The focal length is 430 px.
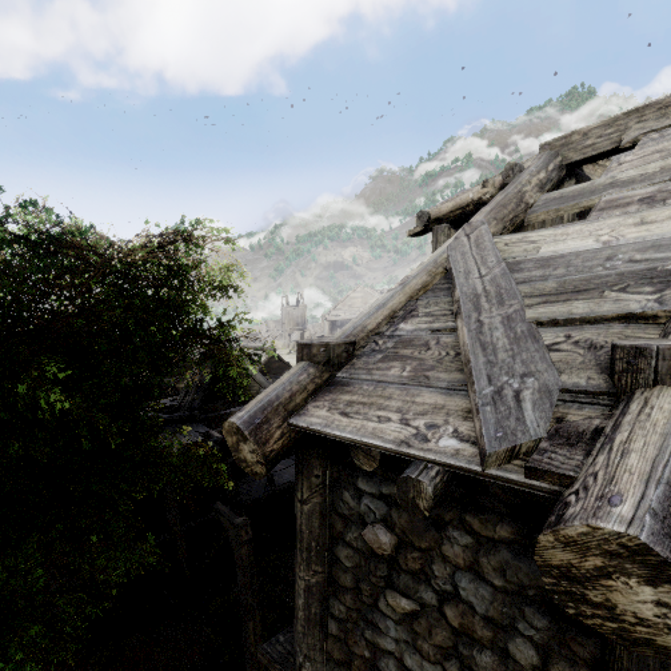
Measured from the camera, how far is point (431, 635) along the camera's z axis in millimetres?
3013

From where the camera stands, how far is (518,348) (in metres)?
2.69

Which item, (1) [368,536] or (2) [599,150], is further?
(2) [599,150]

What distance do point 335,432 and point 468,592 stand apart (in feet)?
4.56

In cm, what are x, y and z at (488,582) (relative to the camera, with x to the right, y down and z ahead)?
(98, 159, 269)

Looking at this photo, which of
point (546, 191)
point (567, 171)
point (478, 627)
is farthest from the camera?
point (567, 171)

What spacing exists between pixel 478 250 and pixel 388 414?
88.5 inches

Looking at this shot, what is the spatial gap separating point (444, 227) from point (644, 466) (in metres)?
7.47

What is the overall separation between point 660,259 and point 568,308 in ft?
2.61

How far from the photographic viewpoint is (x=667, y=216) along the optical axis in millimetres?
3540

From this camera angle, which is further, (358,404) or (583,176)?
(583,176)

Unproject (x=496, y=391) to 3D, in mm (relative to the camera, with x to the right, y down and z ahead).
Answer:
(876, 316, 2366)

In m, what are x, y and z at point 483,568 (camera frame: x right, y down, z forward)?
(0.95, 1.51, 2.71)

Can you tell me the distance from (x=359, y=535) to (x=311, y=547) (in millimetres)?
540

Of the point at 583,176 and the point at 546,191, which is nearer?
the point at 546,191

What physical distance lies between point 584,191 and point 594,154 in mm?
2016

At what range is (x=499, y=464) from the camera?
2020 millimetres

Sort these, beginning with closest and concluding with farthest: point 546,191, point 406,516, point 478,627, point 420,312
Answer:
point 478,627, point 406,516, point 420,312, point 546,191

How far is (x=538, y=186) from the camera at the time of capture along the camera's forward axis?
6143mm

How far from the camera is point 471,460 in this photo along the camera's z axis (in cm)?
213

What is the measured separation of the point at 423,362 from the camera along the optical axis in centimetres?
317

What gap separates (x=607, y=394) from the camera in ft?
7.05

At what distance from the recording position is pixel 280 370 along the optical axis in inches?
1763
